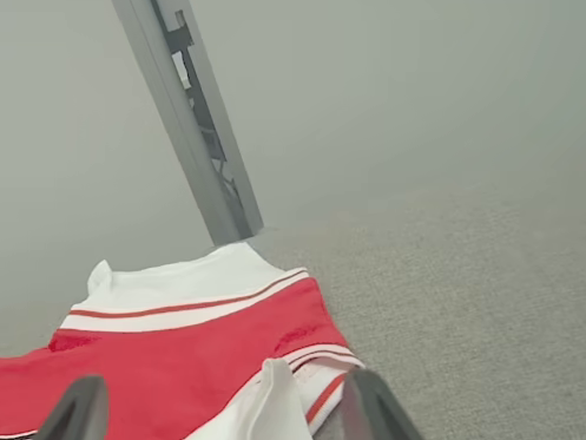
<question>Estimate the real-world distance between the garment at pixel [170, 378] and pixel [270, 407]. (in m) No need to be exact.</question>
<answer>0.08</answer>
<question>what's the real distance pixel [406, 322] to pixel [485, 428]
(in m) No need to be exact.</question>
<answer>0.07</answer>
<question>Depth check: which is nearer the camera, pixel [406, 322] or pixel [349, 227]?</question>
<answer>pixel [406, 322]</answer>
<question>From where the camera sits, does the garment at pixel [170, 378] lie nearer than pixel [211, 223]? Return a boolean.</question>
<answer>true</answer>
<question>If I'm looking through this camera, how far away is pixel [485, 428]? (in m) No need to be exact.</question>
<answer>0.21</answer>
